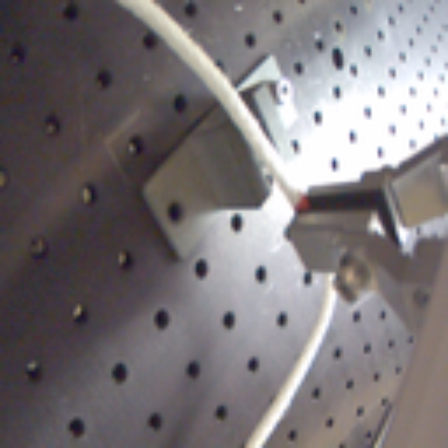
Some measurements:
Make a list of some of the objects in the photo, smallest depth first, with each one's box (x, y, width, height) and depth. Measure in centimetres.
1. gray metal bracket: [238, 56, 60, 105]; 14.8 cm
2. gray metal bracket: [144, 56, 150, 203]; 15.6 cm

